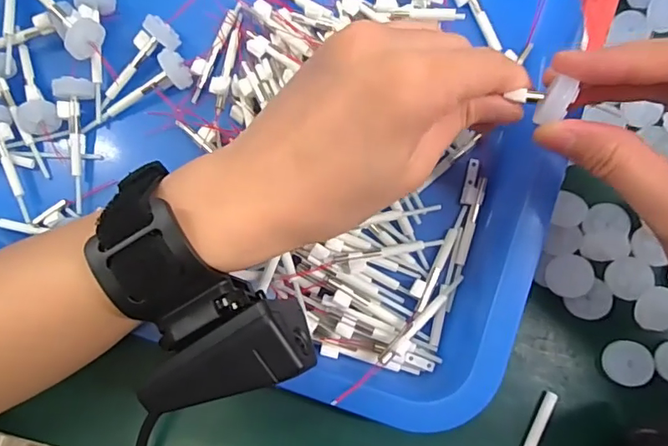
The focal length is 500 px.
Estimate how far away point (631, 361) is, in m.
0.238
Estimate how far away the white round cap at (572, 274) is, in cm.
24.3
